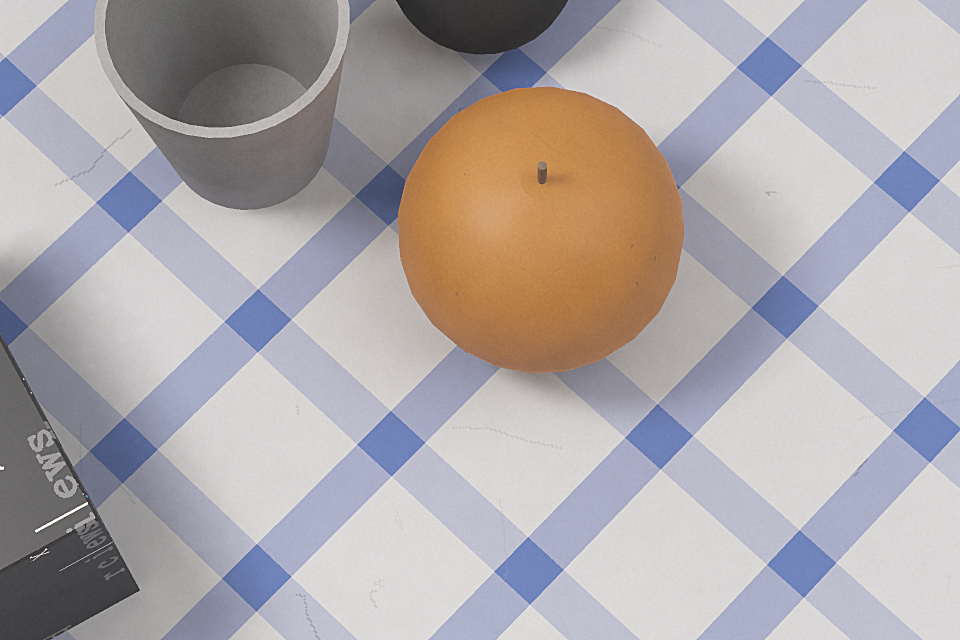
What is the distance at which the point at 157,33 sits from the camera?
76.5 cm

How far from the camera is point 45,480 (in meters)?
0.68

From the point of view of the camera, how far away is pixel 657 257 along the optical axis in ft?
2.38

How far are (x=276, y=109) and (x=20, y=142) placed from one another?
0.08m

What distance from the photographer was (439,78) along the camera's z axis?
80.5 centimetres

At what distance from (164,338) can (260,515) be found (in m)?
0.06

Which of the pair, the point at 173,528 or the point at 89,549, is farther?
the point at 173,528

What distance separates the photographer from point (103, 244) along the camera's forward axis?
2.587 feet

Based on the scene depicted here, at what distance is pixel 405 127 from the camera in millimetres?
800

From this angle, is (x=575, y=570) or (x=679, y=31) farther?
(x=679, y=31)

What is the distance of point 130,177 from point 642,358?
16.3 centimetres

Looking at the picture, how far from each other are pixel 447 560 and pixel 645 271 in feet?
0.34

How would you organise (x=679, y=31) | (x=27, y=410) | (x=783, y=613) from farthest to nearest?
(x=679, y=31) → (x=783, y=613) → (x=27, y=410)

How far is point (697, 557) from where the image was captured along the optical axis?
75.5 centimetres

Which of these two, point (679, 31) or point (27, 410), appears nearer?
point (27, 410)

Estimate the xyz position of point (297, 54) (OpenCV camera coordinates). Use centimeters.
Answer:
(-5.4, -7.9, 78.8)

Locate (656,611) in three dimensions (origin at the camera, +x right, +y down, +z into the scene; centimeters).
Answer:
(5.0, 8.2, 74.9)

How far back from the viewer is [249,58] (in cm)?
80.0

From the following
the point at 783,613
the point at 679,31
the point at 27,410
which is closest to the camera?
the point at 27,410

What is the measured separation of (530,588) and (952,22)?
219mm

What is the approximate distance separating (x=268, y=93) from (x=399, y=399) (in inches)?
4.08

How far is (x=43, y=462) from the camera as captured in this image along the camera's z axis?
68.5 cm

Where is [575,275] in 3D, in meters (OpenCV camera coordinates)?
(0.026, -0.012, 0.712)
